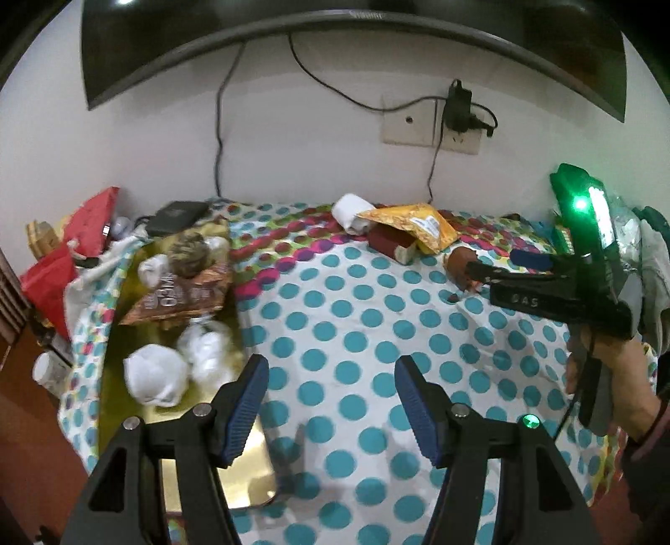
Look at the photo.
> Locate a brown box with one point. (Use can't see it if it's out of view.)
(391,243)
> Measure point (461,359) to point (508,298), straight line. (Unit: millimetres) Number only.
93
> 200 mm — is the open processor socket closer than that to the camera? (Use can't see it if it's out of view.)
can't see it
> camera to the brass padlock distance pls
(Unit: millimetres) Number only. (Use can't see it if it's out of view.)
can't see it
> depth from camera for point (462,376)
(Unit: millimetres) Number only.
214
